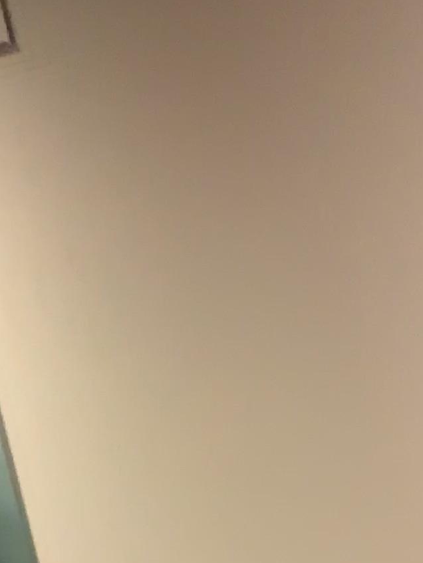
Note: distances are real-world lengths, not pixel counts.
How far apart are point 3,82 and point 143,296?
34 centimetres

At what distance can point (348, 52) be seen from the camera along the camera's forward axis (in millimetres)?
947

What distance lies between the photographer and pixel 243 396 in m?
1.17

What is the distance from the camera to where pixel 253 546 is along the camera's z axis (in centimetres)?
123

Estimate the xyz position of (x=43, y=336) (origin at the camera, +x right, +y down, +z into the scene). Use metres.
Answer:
(-0.24, 0.08, 1.49)

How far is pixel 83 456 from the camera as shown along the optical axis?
1.49 meters

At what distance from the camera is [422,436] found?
99cm

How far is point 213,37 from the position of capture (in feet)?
3.48

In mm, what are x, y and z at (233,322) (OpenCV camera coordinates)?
(23, 44, 1146)

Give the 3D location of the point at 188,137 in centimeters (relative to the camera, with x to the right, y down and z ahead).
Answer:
(-2, -15, 113)

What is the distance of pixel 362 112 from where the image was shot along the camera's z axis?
37.4 inches

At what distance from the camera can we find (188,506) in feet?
4.31

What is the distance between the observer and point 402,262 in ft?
3.14
